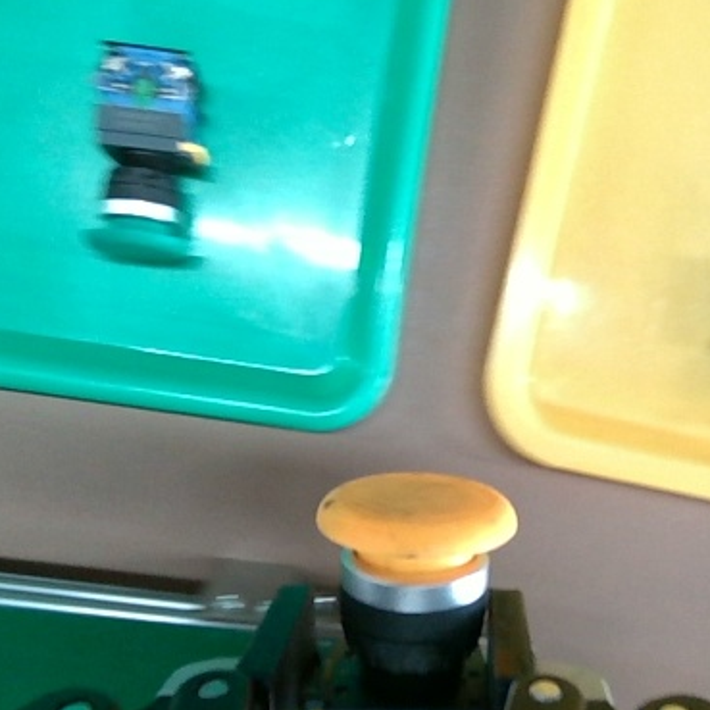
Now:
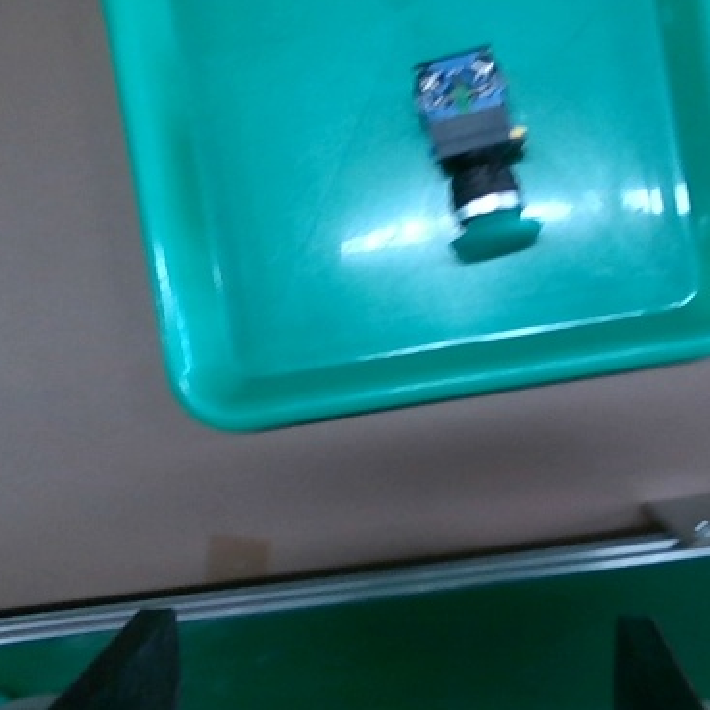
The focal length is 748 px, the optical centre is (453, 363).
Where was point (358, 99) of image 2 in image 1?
[51, 51]
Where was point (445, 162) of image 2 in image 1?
[109, 149]
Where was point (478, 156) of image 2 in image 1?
[143, 156]
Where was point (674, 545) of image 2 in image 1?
[191, 609]
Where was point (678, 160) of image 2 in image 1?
[357, 235]
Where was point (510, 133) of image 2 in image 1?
[179, 146]
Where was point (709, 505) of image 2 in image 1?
[273, 577]
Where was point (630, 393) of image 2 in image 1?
[237, 443]
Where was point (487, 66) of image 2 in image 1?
[180, 72]
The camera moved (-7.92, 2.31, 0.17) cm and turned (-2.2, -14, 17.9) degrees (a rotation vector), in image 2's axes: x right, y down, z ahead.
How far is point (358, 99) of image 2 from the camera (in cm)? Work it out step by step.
In image 1: (51, 51)
Lens distortion: small
Corrected for the turn = (51, 51) rotated by (2.2, 14, -17.9) degrees = (186, 152)
Parallax in x = 186 - 358 = -172 px
Pixels from centre = 186 - 453 = -267 px
Depth = (focal length * move right - pixels from centre * move ahead) / parallax = (748 * (-7.92) - (-267) * 0.17) / (-172) = (-5924.16 - (-45.39)) / (-172) = -5878.77 / (-172) = 34.2 cm
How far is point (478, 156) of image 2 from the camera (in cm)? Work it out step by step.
In image 1: (143, 156)
Lens distortion: small
Corrected for the turn = (143, 156) rotated by (2.2, 14, -17.9) degrees = (288, 213)
Parallax in x = 288 - 478 = -190 px
Pixels from centre = 288 - 453 = -165 px
Depth = (focal length * move right - pixels from centre * move ahead) / parallax = (748 * (-7.92) - (-165) * 0.17) / (-190) = (-5924.16 - (-28.05)) / (-190) = -5896.11 / (-190) = 31.0 cm
